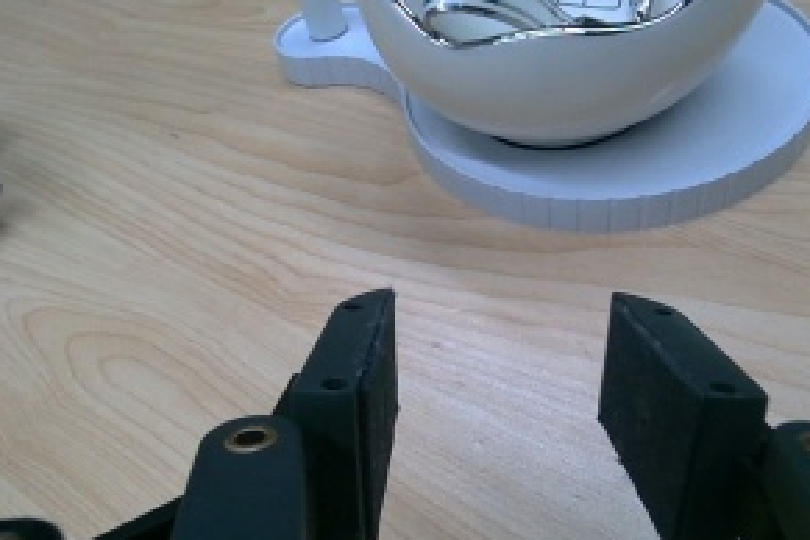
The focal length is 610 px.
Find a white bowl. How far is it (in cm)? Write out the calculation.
Location: (546, 87)
Endpoints: (388, 66), (713, 66)
Apparent span = 713 - 388 = 325 px
True span ~ 10.1 cm
Depth = focal length * true span / apparent span = 610 * 10.1 / 325 = 19.0 cm
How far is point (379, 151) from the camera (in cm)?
26.2
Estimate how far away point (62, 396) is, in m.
0.21
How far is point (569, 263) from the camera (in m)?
0.21
